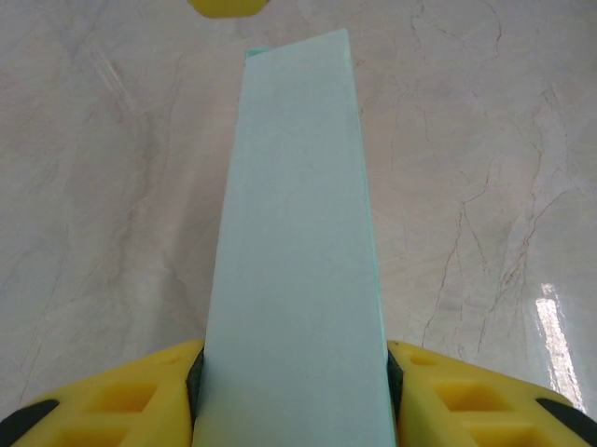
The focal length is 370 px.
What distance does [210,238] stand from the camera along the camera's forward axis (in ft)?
0.728

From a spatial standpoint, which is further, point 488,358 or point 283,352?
point 488,358

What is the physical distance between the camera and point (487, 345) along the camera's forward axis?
0.550ft

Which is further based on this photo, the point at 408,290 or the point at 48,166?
the point at 48,166

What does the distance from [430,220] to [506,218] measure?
0.134 ft

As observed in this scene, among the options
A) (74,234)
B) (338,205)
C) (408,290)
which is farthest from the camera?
(74,234)

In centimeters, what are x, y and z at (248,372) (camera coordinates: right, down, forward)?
(-0.9, 3.1, 7.7)

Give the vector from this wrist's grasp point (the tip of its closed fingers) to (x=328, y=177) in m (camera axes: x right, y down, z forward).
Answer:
(0.009, -0.048, 0.006)

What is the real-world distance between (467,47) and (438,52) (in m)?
0.023

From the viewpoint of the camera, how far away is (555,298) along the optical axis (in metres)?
0.174

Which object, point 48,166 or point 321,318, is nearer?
point 321,318

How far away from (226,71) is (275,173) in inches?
9.78

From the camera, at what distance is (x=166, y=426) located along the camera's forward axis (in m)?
0.064

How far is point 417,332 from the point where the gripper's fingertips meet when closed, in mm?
102

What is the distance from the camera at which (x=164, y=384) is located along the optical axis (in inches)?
2.68

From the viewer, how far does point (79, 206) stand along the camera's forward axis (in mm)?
253

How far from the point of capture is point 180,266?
214 millimetres

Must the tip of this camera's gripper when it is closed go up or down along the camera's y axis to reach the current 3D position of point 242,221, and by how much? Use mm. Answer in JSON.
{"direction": "up", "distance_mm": 36}

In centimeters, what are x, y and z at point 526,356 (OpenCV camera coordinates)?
(10.5, 5.9, 16.3)

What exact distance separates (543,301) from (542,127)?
0.400 ft

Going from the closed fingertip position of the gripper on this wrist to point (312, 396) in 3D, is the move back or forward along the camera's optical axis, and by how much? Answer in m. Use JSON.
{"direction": "back", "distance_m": 0.020}

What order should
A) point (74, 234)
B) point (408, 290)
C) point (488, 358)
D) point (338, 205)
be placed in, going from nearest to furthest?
point (338, 205) → point (488, 358) → point (408, 290) → point (74, 234)

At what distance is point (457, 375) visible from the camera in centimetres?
7.0

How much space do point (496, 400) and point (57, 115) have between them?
1.219 ft

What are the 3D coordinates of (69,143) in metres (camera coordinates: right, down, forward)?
(-0.180, -0.065, 0.292)

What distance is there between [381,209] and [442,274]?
0.050 m

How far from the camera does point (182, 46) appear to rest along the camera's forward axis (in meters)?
0.349
